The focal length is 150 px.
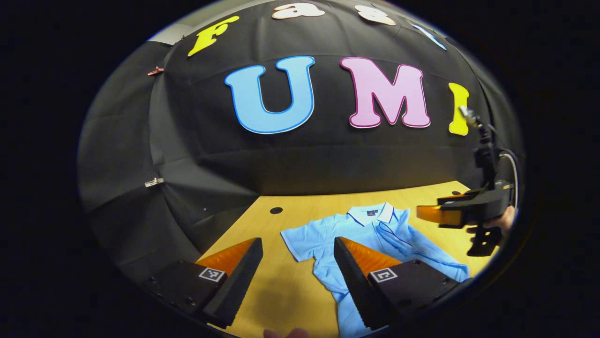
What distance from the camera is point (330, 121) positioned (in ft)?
1.545

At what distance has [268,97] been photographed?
0.450 metres

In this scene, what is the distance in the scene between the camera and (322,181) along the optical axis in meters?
0.596

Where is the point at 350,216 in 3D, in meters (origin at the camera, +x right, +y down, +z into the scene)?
(0.178, 0.174, 0.477)

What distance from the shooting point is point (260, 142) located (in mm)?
534

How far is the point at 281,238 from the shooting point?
0.426 metres

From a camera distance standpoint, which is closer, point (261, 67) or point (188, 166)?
point (261, 67)

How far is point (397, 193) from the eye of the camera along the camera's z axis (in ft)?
1.729

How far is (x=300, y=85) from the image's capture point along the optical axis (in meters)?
0.421

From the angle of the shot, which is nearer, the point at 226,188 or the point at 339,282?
the point at 339,282

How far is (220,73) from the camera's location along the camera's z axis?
0.415 metres

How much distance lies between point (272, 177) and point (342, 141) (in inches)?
12.60

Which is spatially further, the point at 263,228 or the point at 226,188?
the point at 226,188

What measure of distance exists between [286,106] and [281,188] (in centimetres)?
37.6

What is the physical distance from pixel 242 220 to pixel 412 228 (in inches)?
23.30

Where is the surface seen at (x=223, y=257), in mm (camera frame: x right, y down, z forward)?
(-65, 83, 97)

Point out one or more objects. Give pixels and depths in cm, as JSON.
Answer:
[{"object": "spread sleeve", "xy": [300, 237], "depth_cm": 41.4}]
